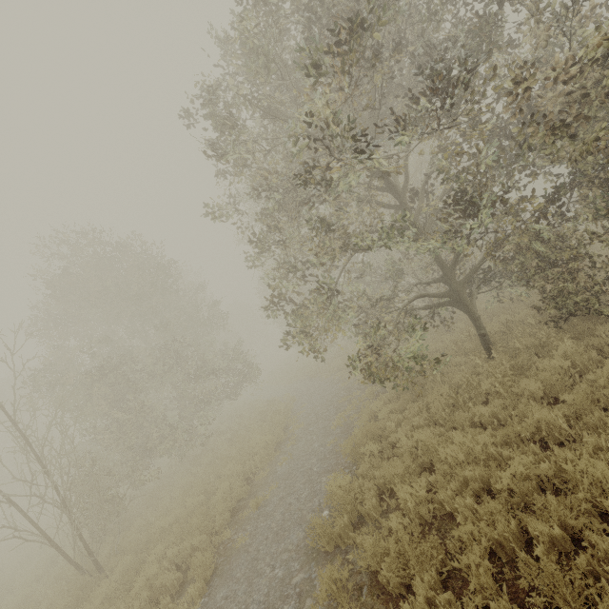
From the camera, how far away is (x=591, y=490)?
3.89 meters

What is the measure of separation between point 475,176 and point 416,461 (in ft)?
19.3

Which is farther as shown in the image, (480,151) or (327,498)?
(327,498)

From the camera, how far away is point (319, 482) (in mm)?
8023

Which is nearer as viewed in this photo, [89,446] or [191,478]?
[191,478]

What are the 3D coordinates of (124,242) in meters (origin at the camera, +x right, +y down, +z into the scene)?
(-10.32, -3.57, 17.42)

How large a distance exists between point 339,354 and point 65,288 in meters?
16.8

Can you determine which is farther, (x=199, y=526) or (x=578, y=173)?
(x=199, y=526)

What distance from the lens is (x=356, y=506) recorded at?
20.0ft

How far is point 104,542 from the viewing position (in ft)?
35.4

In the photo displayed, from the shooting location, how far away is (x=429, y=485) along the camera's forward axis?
530 cm

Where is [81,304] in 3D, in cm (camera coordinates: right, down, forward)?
(-1218, -3, 1662)

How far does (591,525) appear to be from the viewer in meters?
3.41

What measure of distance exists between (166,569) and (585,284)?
41.2 ft

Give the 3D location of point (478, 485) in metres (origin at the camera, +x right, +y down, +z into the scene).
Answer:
(2.82, 2.94, 4.95)

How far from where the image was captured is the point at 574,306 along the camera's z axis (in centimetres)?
718

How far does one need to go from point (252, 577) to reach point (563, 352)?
26.0ft

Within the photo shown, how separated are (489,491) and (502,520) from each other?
132cm

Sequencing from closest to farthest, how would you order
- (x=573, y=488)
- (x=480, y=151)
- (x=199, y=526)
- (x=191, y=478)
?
(x=573, y=488) → (x=480, y=151) → (x=199, y=526) → (x=191, y=478)

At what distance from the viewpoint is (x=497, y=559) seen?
3955 mm

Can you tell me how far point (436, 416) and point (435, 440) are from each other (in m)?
1.23

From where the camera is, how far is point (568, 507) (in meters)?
3.87

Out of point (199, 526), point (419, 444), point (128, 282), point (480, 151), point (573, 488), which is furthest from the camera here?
point (128, 282)
